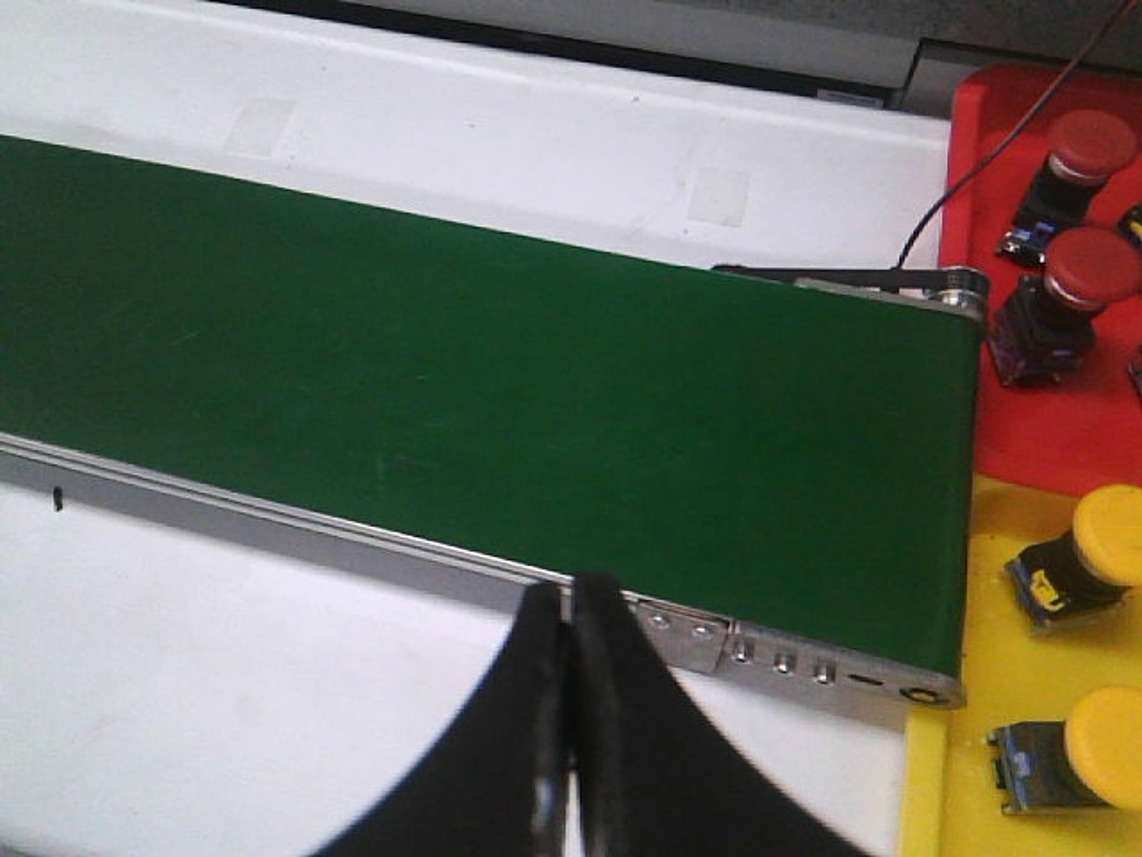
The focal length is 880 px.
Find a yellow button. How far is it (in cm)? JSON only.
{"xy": [1103, 723], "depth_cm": 27.8}
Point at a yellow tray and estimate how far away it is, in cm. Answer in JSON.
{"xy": [1021, 677], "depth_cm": 35.9}
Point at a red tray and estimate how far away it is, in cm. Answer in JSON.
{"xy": [1067, 438], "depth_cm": 40.9}
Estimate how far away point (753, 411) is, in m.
0.348
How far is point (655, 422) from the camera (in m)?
0.348
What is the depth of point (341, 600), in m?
0.390
